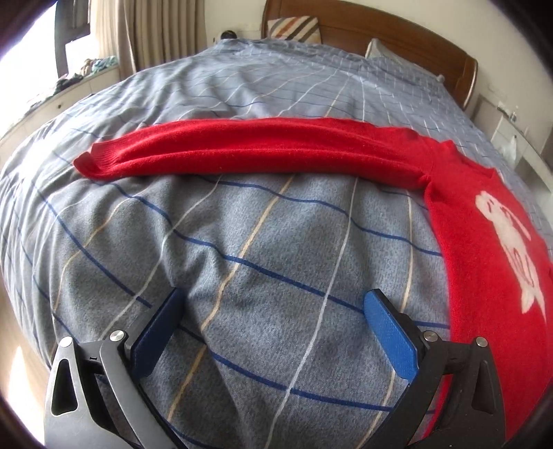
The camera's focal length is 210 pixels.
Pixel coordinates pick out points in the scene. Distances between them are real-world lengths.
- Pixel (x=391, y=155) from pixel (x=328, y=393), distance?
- 7.7 inches.
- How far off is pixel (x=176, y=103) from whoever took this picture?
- 9.1 inches.
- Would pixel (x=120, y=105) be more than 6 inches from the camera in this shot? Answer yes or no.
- Yes.
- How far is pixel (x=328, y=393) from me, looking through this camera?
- 2.8 inches.
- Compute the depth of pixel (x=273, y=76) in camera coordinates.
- 13.8 inches.
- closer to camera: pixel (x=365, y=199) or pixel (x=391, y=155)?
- Pixel (x=365, y=199).
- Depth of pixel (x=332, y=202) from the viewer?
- 5.2 inches.
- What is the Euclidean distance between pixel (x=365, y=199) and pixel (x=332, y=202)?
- 1.1 inches.
